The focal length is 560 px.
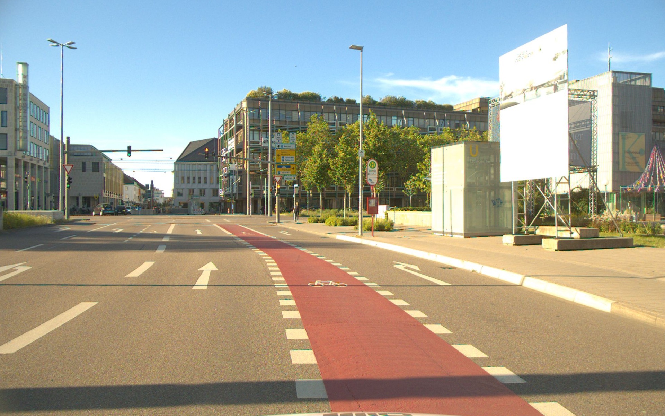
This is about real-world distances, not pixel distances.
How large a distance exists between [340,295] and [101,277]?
16.7ft

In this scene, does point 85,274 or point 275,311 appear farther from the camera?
point 85,274

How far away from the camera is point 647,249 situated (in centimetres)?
1737

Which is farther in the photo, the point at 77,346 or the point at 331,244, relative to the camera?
the point at 331,244

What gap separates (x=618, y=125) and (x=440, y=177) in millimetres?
33690

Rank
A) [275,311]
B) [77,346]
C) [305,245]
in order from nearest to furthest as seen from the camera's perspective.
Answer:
[77,346] < [275,311] < [305,245]

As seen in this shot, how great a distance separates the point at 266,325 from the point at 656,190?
155 feet

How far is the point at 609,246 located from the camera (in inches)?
736

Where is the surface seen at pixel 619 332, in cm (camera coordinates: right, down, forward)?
(356, 154, 706)

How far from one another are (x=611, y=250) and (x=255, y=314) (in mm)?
13658

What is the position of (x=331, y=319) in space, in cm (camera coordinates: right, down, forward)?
(-8, 148, 760)

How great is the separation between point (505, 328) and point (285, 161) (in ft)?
147

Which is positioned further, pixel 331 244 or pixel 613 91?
pixel 613 91

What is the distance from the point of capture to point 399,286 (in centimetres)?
1080

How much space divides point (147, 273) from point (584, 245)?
1375 cm

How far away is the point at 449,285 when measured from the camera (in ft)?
36.4

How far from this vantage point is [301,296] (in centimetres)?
952

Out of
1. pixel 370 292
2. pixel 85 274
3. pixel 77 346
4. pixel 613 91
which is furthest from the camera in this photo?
pixel 613 91

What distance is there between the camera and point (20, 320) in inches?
281

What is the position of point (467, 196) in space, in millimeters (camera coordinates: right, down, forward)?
(5877, -375, 25311)

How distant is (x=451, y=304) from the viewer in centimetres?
895

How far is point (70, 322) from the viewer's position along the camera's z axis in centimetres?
717

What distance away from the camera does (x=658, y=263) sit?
1386 centimetres
